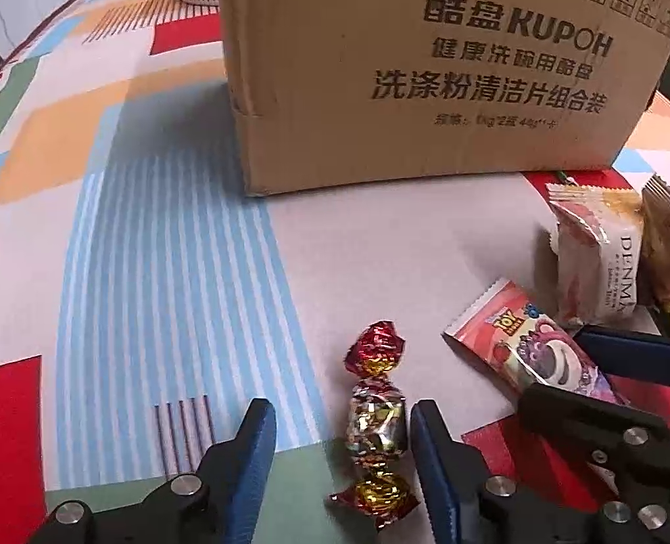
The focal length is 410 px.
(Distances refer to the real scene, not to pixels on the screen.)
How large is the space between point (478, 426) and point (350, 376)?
1.87 inches

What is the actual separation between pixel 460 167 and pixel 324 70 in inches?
3.51

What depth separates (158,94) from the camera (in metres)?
0.25

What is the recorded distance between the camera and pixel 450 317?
149mm

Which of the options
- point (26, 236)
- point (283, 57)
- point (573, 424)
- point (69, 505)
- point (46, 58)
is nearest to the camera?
point (69, 505)

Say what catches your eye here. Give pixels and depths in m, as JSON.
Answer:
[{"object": "colourful patchwork tablecloth", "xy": [137, 269], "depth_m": 0.156}]

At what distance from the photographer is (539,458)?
0.382 ft

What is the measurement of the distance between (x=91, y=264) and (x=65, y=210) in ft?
0.16

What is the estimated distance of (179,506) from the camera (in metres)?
0.07

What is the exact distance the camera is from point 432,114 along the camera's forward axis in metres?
0.16

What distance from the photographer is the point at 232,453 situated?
88 mm

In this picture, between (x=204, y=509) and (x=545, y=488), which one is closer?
(x=204, y=509)

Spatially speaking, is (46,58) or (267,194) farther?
(46,58)

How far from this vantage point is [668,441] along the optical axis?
0.235 feet

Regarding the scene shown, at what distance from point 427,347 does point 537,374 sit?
0.135 feet

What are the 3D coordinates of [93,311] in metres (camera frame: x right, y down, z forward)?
(-0.098, 0.014, 0.143)

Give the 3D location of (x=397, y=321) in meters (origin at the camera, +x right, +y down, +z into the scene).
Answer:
(0.023, 0.018, 0.147)

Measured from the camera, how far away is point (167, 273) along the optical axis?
0.510ft
